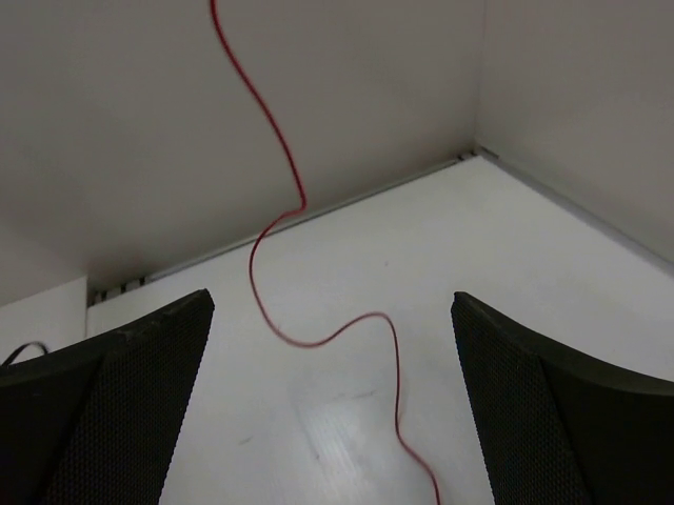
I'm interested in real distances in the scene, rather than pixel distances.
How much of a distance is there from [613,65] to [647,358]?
1.139ft

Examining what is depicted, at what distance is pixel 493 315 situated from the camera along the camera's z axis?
0.389 feet

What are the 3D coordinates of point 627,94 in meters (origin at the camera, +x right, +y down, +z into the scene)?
(0.344, -0.190, 0.500)

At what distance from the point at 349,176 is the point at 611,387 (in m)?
0.68

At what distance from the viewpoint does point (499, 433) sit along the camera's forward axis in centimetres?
10.5

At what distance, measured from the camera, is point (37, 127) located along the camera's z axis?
0.49 m

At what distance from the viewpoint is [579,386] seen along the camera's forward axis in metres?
0.07

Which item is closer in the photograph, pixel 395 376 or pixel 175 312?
pixel 175 312

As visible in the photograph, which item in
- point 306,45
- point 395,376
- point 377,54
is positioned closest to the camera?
point 395,376

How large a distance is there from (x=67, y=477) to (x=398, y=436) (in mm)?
375

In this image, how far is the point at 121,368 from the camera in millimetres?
92

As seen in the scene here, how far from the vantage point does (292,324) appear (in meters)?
0.53

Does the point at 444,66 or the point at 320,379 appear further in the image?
the point at 444,66

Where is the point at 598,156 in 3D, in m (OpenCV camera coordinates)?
(0.353, -0.131, 0.573)

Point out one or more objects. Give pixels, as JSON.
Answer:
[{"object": "cable", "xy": [251, 268]}]

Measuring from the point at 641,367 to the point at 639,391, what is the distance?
46.1 cm

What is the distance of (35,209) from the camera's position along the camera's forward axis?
1.802 feet

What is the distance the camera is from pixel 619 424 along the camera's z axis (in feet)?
0.19
